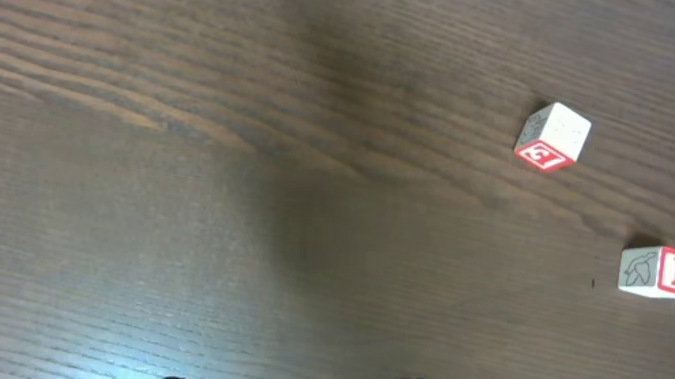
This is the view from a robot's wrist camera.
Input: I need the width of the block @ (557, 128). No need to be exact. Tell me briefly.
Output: My estimate is 40 millimeters.
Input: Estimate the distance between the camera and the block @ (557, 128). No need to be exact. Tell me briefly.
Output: It's about 287 millimeters away.
